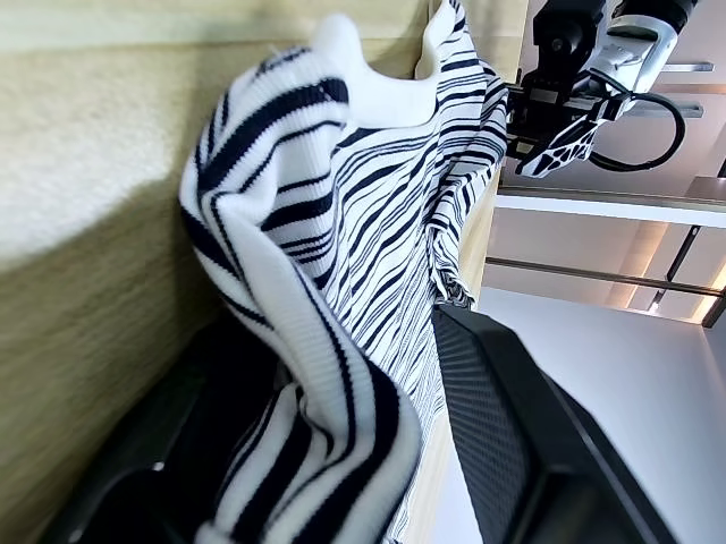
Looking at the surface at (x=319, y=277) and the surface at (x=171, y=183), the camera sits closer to the surface at (x=171, y=183).
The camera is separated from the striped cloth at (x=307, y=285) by 0.06 m.
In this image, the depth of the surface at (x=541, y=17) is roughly 0.28 m.
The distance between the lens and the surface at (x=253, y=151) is 0.06 m.
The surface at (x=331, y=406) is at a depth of 0.06 m.
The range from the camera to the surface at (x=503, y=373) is 0.06 m.
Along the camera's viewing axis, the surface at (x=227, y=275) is 0.06 m out.
